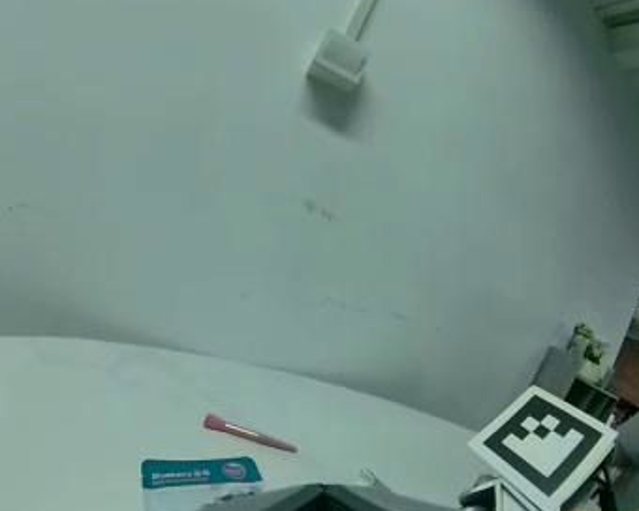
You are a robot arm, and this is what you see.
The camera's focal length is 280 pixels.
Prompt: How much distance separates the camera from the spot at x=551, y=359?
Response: 86.5 cm

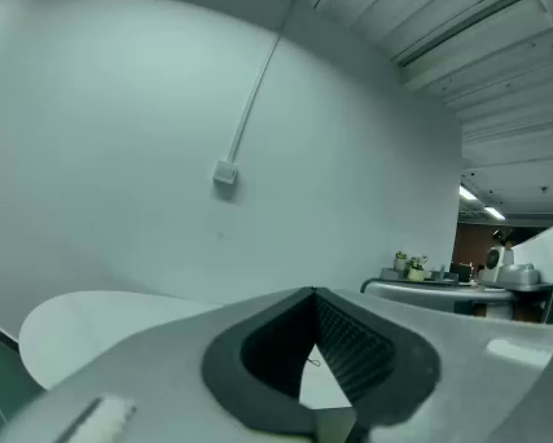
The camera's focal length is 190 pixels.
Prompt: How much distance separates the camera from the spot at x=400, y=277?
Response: 107.3 cm

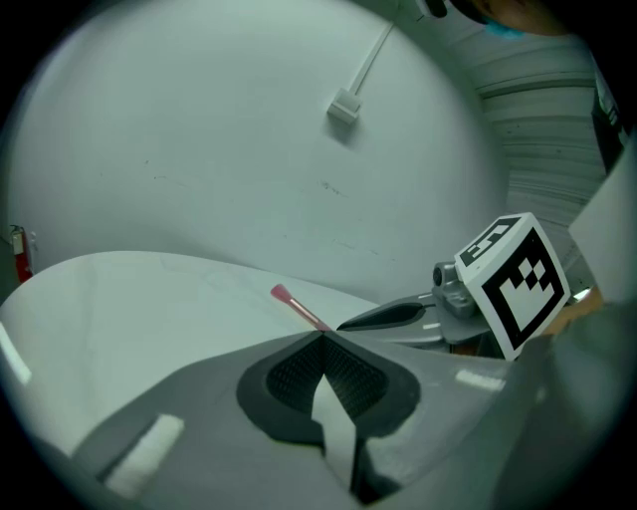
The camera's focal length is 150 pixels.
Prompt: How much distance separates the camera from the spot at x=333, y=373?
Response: 8.7 cm

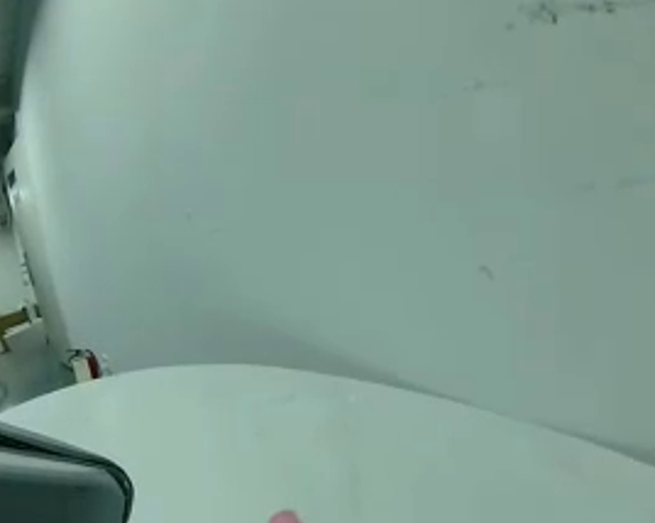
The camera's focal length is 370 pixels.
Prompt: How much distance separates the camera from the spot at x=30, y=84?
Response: 164.6 cm

